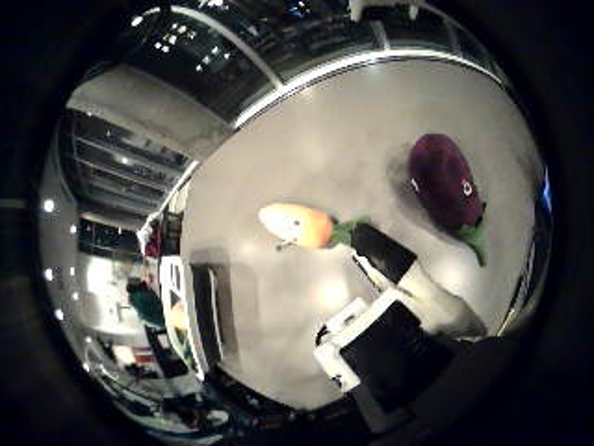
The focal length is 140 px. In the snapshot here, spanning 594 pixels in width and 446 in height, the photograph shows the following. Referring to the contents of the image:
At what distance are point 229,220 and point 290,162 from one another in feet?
0.80

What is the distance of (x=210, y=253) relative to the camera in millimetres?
423

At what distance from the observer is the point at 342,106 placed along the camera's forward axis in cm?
27.9

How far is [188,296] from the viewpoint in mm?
255

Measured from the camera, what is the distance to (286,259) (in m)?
0.27

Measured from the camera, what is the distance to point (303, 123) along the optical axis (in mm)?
330

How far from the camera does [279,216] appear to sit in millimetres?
226

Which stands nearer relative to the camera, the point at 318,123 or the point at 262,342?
the point at 262,342

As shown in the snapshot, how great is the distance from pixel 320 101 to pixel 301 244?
397 millimetres

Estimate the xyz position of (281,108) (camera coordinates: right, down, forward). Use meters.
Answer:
(-0.045, -0.383, 0.401)

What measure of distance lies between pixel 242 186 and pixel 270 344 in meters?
0.42

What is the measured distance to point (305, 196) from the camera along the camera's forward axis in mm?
280

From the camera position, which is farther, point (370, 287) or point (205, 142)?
point (205, 142)

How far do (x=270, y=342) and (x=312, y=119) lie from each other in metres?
0.55

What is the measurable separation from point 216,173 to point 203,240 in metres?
0.28

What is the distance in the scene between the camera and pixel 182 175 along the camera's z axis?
7.554 feet

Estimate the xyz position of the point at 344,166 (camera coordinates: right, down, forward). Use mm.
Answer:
(95, -102, 249)

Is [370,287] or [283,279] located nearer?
[370,287]

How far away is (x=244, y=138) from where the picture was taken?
1.540 feet

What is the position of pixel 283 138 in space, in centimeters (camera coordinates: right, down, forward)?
(-3.2, -22.7, 35.5)

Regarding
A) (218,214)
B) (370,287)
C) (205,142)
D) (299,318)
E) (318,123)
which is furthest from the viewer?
(205,142)

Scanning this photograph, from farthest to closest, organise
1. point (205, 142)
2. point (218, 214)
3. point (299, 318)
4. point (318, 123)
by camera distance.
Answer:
point (205, 142), point (218, 214), point (318, 123), point (299, 318)

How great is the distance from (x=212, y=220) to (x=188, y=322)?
0.33 m
